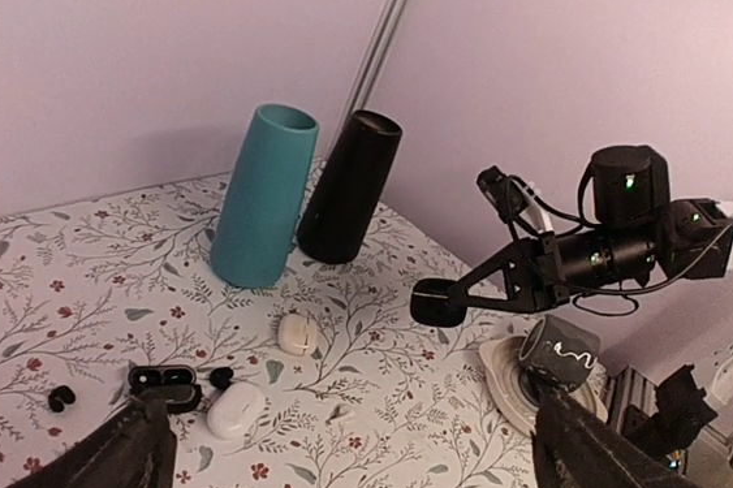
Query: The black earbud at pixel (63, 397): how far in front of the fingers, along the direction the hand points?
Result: About 13.8 centimetres
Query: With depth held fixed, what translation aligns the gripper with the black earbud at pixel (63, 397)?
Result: Left: 25.5 centimetres, down: 20.4 centimetres
